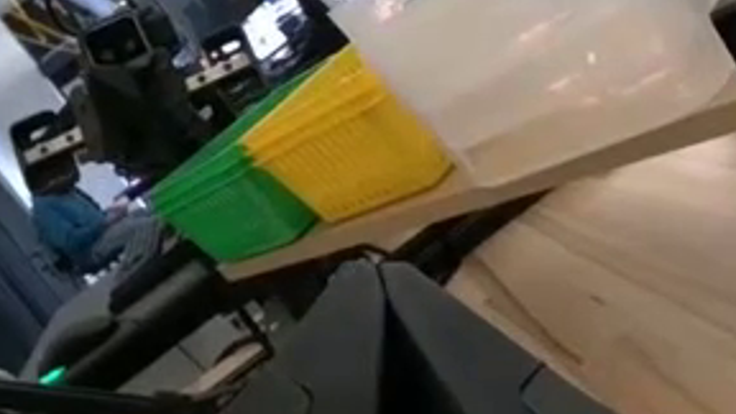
- The spot at pixel x=103, y=356 and the shelf at x=650, y=141: which of them is farther from the lens?
- the spot at pixel x=103, y=356
- i need the depth for the spot at pixel x=177, y=157
[cm]
- roughly 58.7 cm
- Camera distance of the spot at pixel x=141, y=343, in cm?
- roughly 106.5 cm
- Please tell me the depth of the spot at pixel x=453, y=37 as seen from the camera. [cm]
- roughly 33.5 cm
- Compute the norm of the vector from the spot at pixel x=520, y=80 to the shelf at x=650, y=141. [cm]
- roughly 5.5 cm
- For this image, determine the depth of the spot at pixel x=520, y=80. [cm]
- roughly 33.7 cm
- How far away from the viewer does the spot at pixel x=228, y=85 sit, in cm?
- roughly 59.4 cm
- Find the depth of the spot at pixel x=57, y=136. [cm]
- roughly 57.2 cm
